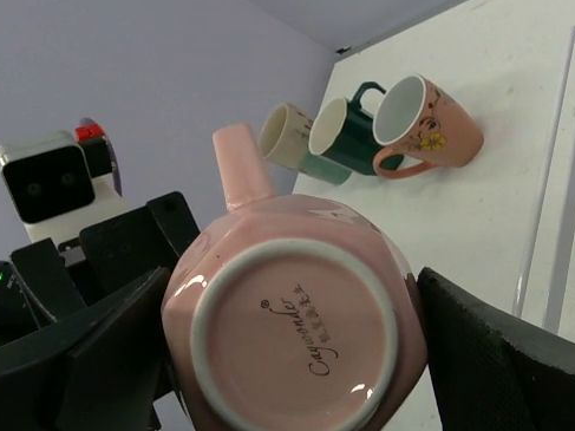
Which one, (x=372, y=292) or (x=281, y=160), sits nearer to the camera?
(x=372, y=292)

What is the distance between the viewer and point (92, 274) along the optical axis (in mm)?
242

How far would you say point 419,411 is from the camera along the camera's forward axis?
0.462m

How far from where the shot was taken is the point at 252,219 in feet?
0.351

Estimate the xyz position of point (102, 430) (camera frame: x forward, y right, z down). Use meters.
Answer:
(0.092, -0.037, 0.042)

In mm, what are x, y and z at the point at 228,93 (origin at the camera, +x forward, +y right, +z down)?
(885, -112, -232)

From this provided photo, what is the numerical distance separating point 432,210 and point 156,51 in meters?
0.571

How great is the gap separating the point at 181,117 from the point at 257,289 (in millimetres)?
795

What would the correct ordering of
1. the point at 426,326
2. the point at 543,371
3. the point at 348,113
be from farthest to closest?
1. the point at 348,113
2. the point at 426,326
3. the point at 543,371

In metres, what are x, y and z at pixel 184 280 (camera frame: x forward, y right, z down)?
(0.107, -0.023, 0.015)

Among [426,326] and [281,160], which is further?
[281,160]

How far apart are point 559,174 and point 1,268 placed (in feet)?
1.475

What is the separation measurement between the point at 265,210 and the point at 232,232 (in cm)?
1.0

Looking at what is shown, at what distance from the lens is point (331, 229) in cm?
10.4

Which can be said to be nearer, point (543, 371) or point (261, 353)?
point (543, 371)

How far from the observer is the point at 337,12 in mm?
832

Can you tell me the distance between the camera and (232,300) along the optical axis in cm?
10.3

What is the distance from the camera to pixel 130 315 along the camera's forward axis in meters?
0.108

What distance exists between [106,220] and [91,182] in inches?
1.20

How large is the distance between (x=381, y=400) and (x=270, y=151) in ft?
2.114

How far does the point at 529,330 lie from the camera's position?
0.090 metres

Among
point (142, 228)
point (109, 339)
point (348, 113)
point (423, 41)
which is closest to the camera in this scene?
point (109, 339)

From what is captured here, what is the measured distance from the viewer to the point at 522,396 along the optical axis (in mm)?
73
